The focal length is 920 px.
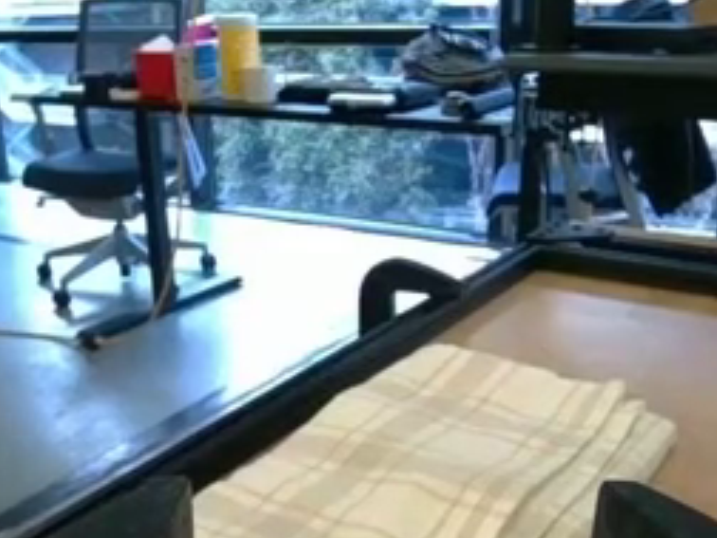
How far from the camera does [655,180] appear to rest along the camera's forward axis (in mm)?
2888

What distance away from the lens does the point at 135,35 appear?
128.73 inches

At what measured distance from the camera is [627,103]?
1160 millimetres

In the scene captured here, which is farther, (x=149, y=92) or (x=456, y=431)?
(x=149, y=92)

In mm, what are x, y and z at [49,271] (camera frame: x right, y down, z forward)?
(-1117, 13, 3291)

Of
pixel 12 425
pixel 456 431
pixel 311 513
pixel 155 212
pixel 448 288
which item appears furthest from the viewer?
pixel 155 212

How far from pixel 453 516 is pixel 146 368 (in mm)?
2366

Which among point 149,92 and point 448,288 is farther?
point 149,92

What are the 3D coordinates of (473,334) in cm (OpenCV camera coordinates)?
(8.1, 4.8, 65.8)

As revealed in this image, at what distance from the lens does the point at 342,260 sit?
359.7 cm

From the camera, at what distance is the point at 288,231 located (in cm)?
400.9

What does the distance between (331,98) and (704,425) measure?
196.9 centimetres

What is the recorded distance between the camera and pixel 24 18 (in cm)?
436.0

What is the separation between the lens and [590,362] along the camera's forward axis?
608 mm

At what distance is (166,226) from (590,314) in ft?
8.36

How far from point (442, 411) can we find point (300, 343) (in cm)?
235.1

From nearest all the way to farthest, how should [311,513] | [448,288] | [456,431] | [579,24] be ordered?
[311,513]
[456,431]
[448,288]
[579,24]

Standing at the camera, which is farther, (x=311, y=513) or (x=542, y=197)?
(x=542, y=197)

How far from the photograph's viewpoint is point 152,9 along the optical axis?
3.25 meters

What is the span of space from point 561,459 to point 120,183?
9.143ft

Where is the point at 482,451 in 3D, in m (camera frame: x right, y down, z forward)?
(0.058, 0.087, 0.432)

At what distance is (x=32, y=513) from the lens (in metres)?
0.38

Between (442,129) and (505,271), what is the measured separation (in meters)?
1.48
